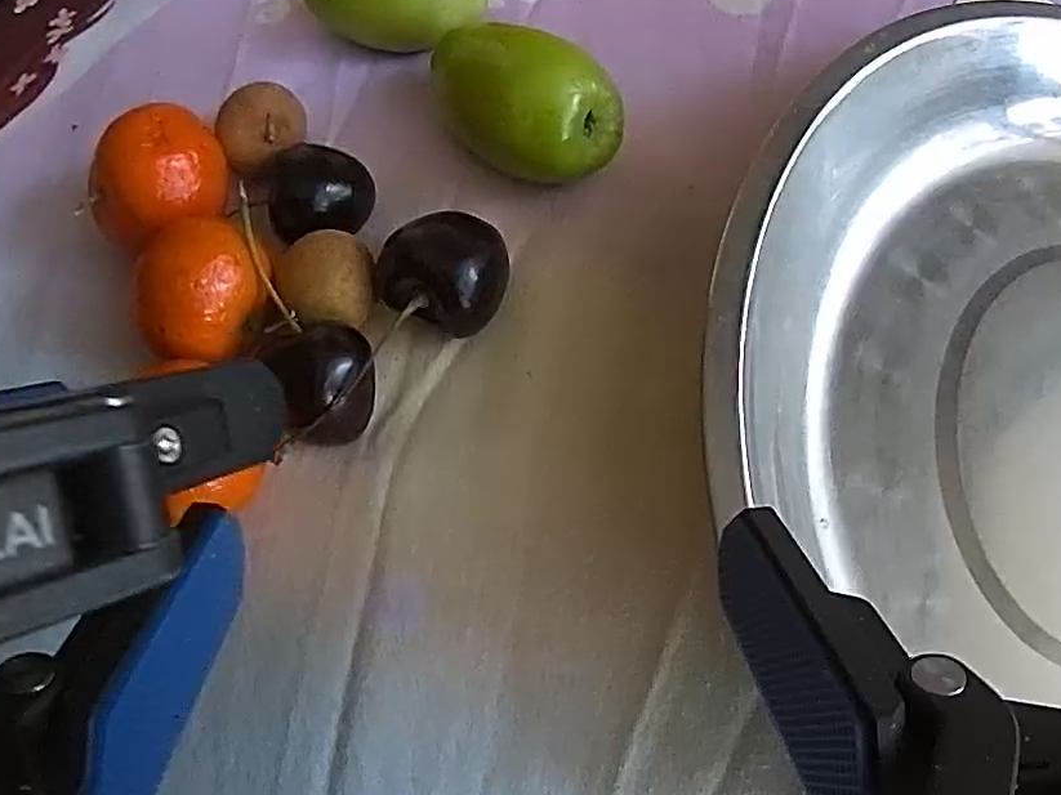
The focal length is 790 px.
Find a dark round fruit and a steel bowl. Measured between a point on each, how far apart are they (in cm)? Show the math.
Dark round fruit: at (447, 262), depth ≈ 17.1 cm
Steel bowl: at (1056, 356), depth ≈ 16.0 cm
Gap across the image ≈ 15.3 cm
Depth gap = 17.1 − 16.0 = 1.1 cm
Straight-line distance = √(gap across the image² + depth gap²) = √(15.3² + 1.1²) = 15.3 cm
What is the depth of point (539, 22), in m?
0.228
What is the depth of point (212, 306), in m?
0.169
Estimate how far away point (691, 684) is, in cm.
13.8
